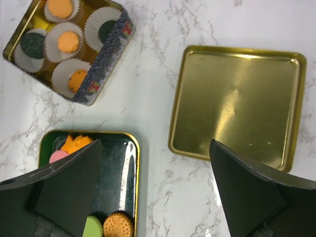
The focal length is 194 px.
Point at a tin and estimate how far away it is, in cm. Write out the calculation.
Pixel: (109, 59)
Opposite edges: (26, 12), (115, 65)
Apparent span = √((115 - 26)² + (65 - 12)²) = 104 px
True span ≈ 18.0 cm
Distance from the camera = focal length · true span / apparent span = 194 · 18.0 / 104 = 33.6 cm
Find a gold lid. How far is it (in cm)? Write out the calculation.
Pixel: (237, 109)
Opposite edges: (175, 95), (300, 114)
Apparent span = √((300 - 175)² + (114 - 95)²) = 126 px
True span ≈ 18.0 cm
Distance from the camera = focal length · true span / apparent span = 194 · 18.0 / 126 = 27.7 cm
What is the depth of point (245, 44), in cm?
30.1
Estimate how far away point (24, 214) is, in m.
0.064
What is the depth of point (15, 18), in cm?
40.3
